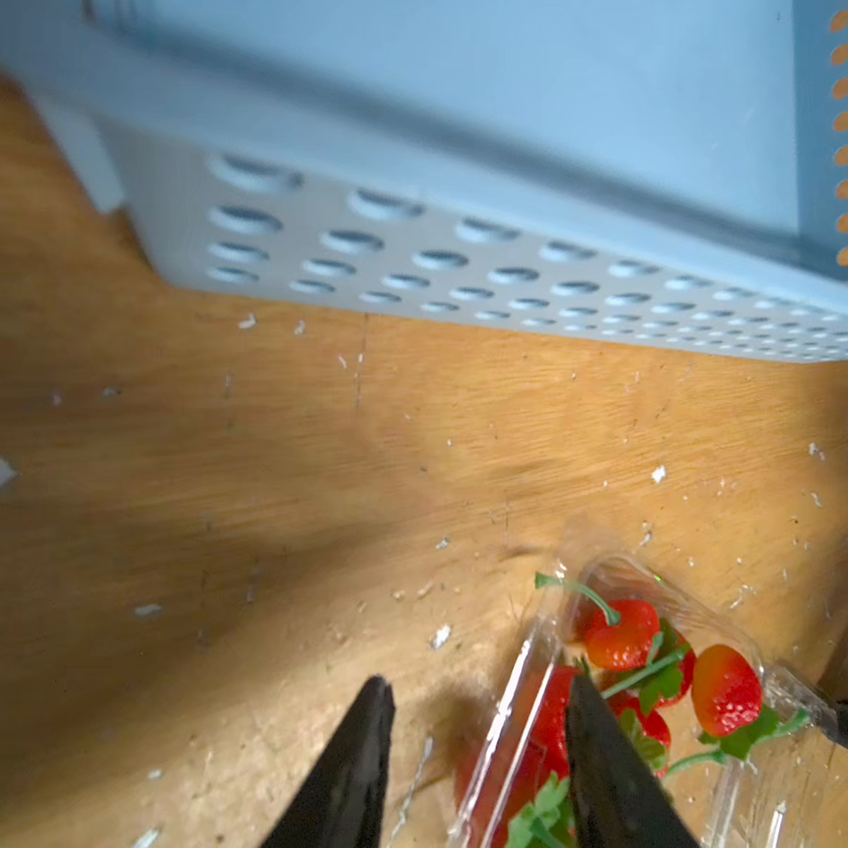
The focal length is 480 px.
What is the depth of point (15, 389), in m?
0.093
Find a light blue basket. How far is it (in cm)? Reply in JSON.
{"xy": [600, 128], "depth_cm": 16.7}
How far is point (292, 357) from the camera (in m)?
0.119
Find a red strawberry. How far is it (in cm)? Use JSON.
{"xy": [727, 687], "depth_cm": 17.3}
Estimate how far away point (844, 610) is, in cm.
26.7
